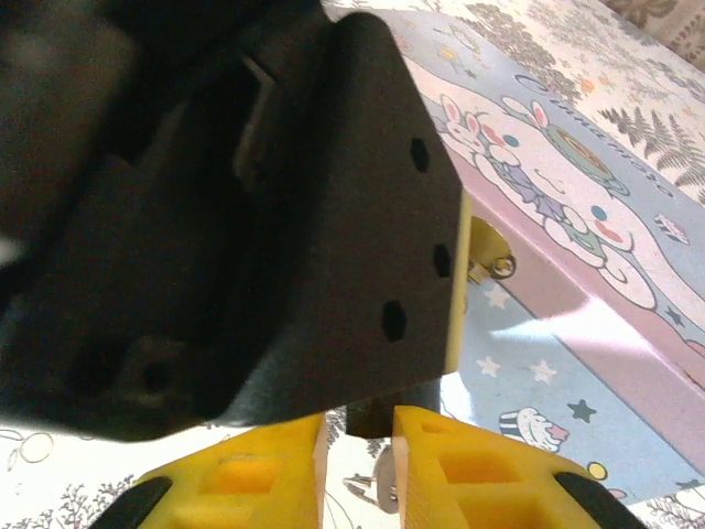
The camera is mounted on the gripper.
pixel (282, 342) camera range (metres): 0.044
depth excess of pixel (50, 471) over pixel (510, 228) (metres): 0.031
direct distance pixel (314, 461)–pixel (84, 475) (metres): 0.111
